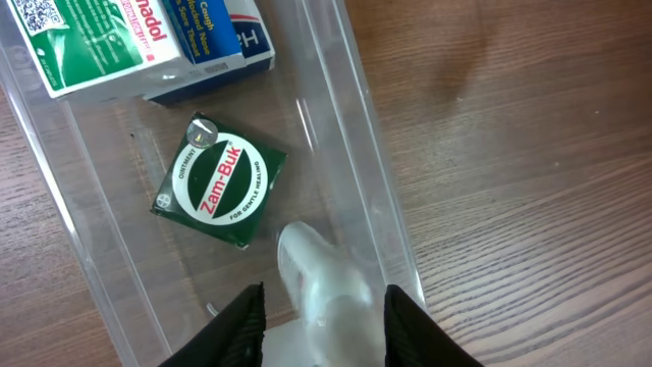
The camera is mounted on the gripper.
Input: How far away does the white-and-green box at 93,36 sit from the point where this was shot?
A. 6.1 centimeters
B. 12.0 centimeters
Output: B
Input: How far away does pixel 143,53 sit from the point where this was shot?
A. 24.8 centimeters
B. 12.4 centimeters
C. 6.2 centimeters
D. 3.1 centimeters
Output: B
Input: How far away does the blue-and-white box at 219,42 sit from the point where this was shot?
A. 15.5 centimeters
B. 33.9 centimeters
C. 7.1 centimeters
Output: A
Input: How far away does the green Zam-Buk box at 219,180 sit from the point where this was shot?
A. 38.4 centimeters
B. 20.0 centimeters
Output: B
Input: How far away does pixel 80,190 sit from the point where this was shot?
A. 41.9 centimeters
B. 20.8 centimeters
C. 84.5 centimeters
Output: B
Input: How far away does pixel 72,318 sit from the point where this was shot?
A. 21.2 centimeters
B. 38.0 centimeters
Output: A
